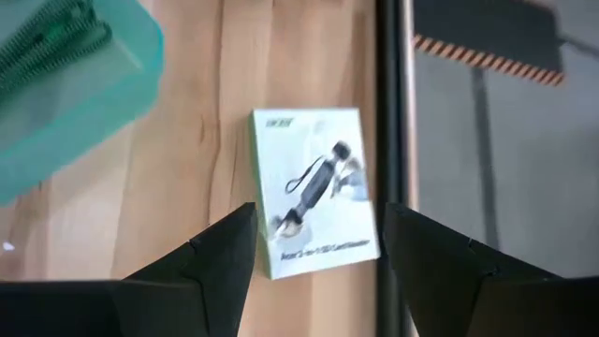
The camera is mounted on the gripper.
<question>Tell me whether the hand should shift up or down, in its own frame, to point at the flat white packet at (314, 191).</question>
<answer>down</answer>
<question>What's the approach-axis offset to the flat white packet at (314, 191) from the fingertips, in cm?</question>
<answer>about 10.3 cm</answer>
